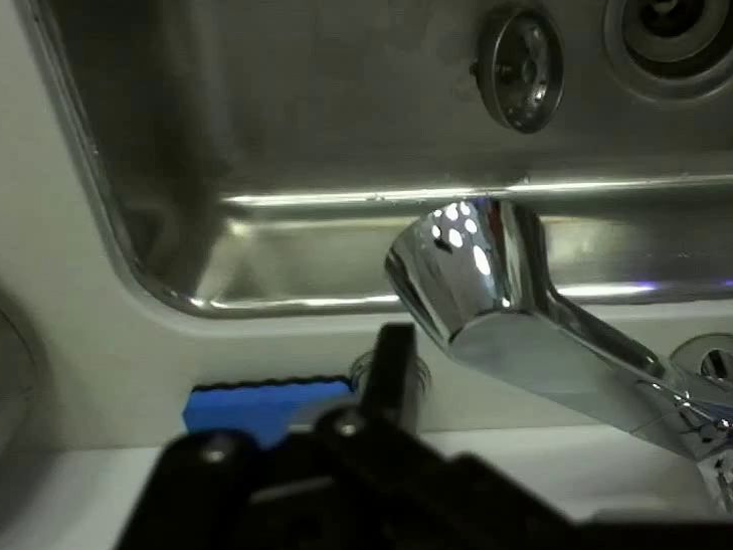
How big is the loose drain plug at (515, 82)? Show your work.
Real size ≈ 8.2 cm
Edges: (507, 126), (531, 6)
Size in the image = √((531 - 507)² + (126 - 6)²) = 122 px
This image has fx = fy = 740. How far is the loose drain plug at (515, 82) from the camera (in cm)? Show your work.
Depth = focal length · real size / size in the image = 740 · 8.2 / 122 = 49.7 cm
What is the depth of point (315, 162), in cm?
55.6
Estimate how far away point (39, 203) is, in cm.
41.7
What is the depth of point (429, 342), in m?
0.47
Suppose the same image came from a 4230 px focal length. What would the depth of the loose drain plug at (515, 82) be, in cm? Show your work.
Depth = focal length · real size / size in the image = 4230 · 8.2 / 122 = 284.3 cm
